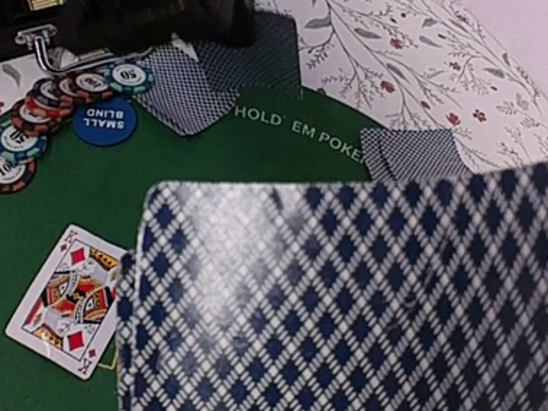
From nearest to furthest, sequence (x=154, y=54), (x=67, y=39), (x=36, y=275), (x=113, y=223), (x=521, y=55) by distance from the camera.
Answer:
(x=67, y=39) < (x=36, y=275) < (x=113, y=223) < (x=154, y=54) < (x=521, y=55)

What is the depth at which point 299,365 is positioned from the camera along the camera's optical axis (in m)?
0.056

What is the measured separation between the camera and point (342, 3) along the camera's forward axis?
1.671 feet

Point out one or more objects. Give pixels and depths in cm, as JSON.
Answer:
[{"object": "playing cards", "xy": [374, 346], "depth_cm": 5.4}]

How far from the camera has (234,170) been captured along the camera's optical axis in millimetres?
361

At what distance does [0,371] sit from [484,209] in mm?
286

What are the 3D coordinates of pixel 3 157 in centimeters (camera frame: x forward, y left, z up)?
(30.5, 18.7, 3.2)

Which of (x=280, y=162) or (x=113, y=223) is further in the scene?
(x=280, y=162)

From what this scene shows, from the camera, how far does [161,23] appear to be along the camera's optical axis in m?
0.159

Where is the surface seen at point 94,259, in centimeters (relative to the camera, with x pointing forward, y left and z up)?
(29.7, 11.3, -3.5)

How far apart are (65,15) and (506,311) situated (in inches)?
7.34

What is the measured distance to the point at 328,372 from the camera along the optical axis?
0.055 meters

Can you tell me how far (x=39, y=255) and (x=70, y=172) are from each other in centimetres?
6.5

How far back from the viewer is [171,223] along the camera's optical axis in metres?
0.060

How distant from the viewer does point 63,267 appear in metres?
0.289

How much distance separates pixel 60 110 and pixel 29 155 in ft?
0.138

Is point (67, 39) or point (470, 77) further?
point (470, 77)

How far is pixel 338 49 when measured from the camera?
464 mm
